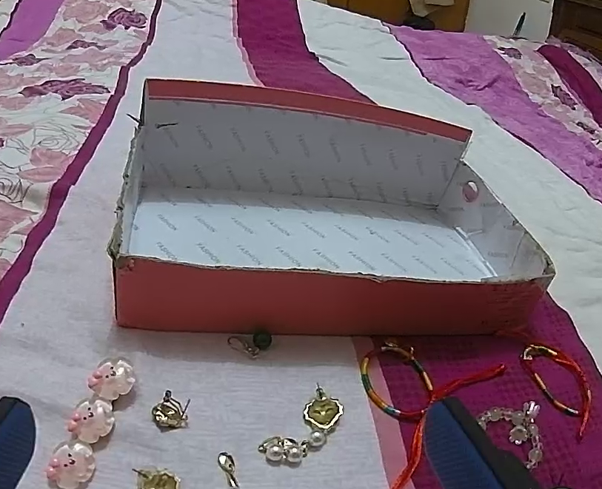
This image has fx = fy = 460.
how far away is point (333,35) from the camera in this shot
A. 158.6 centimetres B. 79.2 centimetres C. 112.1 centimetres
C
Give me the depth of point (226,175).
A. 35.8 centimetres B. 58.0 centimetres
A
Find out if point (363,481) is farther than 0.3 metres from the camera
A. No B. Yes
A
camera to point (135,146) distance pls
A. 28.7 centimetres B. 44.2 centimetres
A
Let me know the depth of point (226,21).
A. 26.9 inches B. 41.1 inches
B
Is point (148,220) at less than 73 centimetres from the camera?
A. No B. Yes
B
